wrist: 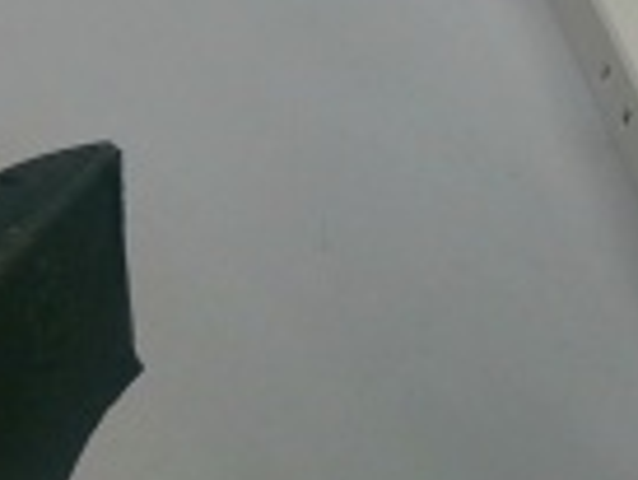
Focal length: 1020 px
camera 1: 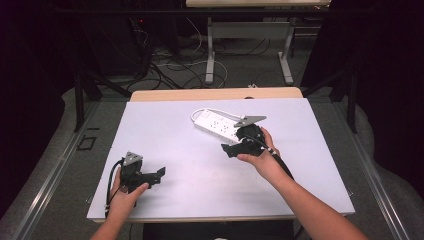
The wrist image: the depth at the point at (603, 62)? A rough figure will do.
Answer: 9 inches.
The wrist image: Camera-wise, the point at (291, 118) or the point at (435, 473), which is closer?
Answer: The point at (435, 473).
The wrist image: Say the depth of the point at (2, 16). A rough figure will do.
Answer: 10 inches.
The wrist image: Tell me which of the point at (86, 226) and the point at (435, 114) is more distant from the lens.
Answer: The point at (435, 114).
